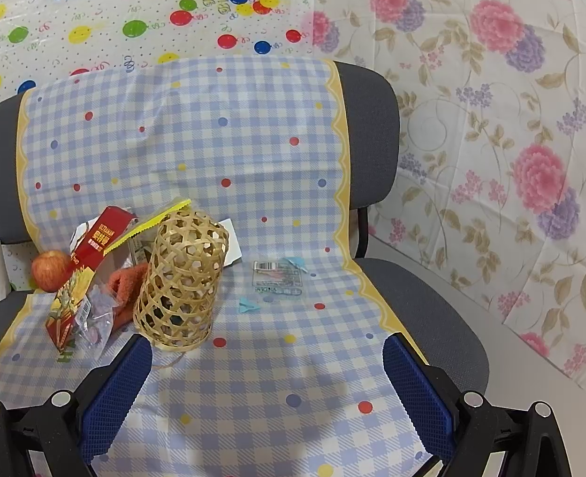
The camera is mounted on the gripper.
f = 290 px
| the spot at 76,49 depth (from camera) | 14.6 inches |
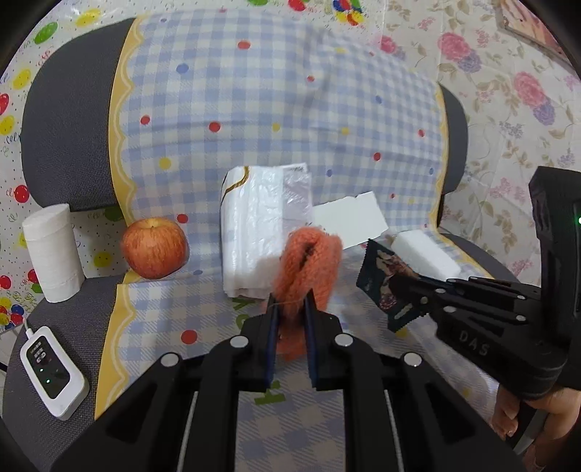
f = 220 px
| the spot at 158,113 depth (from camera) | 7.3 inches |
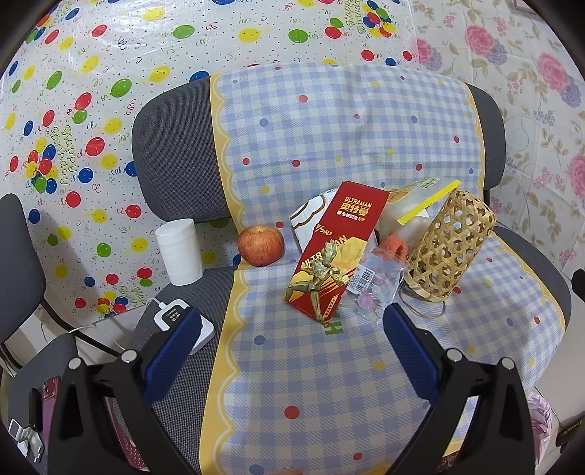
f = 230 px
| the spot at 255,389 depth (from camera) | 8.3 inches |
